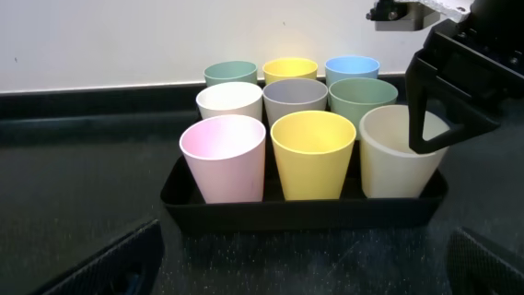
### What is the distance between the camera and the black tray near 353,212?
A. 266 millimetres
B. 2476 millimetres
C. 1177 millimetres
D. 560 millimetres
A. 266 millimetres

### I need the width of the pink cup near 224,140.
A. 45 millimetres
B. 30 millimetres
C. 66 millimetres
C. 66 millimetres

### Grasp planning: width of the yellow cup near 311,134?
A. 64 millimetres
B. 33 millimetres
A. 64 millimetres

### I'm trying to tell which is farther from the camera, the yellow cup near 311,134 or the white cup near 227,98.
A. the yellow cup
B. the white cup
B. the white cup

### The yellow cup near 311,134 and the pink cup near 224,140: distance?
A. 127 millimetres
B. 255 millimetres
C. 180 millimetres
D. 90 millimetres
D. 90 millimetres

